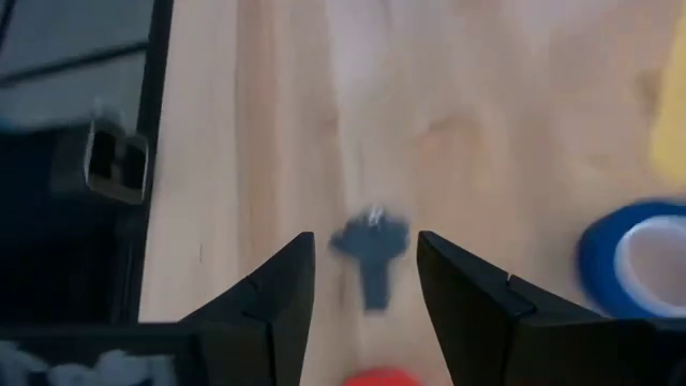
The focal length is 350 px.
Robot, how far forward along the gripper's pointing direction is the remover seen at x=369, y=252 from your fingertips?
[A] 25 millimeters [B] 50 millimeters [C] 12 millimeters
B
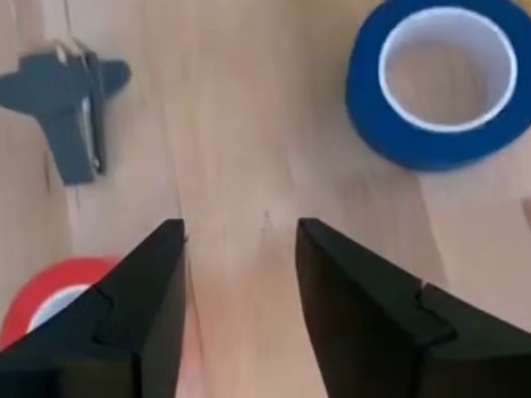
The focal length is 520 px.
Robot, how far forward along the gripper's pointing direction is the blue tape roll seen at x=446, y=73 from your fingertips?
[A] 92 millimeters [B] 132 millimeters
A
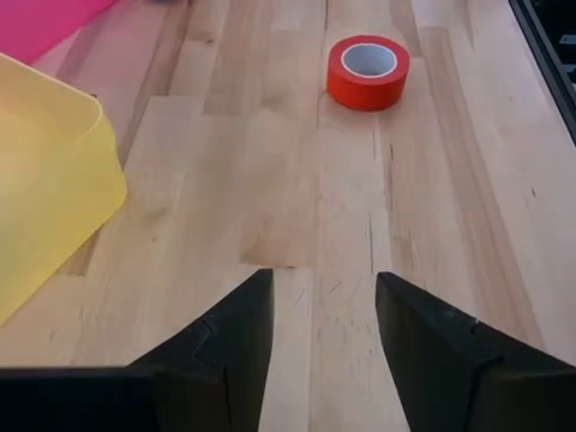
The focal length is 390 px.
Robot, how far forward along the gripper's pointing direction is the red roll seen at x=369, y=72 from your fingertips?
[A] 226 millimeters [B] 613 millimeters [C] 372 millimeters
A
